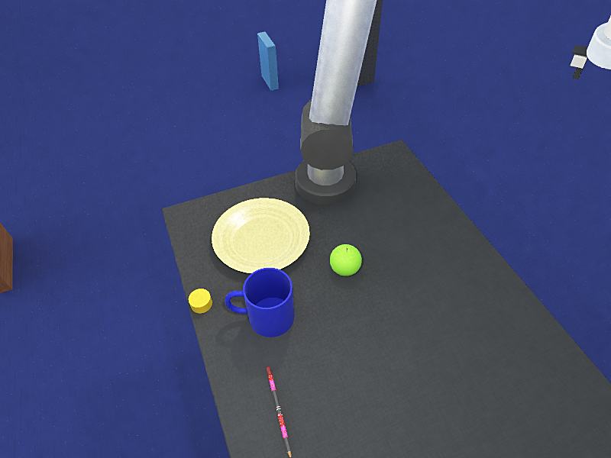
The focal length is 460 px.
Going straight from the plate near (260,235) to the pencil near (279,411) covers 36.6 centimetres.
Weighing the plate near (260,235) against the pencil near (279,411) for camera distance, the nearer is the pencil.
The depth of the mug near (266,295) is 85.3 centimetres.
